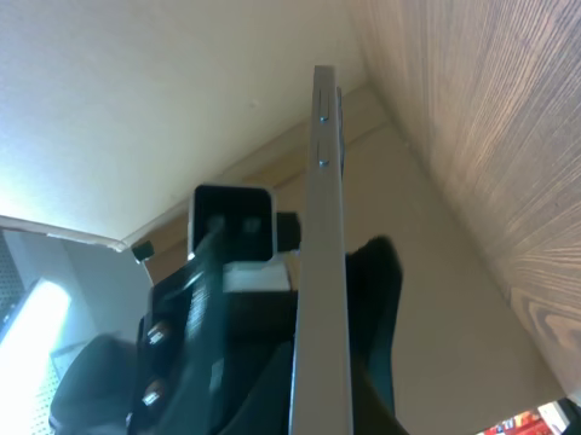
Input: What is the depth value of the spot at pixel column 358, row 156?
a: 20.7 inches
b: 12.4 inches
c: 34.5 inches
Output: c
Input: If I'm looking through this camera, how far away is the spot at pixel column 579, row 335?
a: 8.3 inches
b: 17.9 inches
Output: b
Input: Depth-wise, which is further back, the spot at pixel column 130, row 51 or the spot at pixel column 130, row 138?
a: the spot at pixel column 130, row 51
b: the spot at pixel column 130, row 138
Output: b
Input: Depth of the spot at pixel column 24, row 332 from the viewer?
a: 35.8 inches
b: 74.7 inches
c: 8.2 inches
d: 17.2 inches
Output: b
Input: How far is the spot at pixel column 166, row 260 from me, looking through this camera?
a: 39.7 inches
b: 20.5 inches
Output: a
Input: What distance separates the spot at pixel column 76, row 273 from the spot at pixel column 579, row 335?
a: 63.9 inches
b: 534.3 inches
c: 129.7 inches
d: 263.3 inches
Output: c
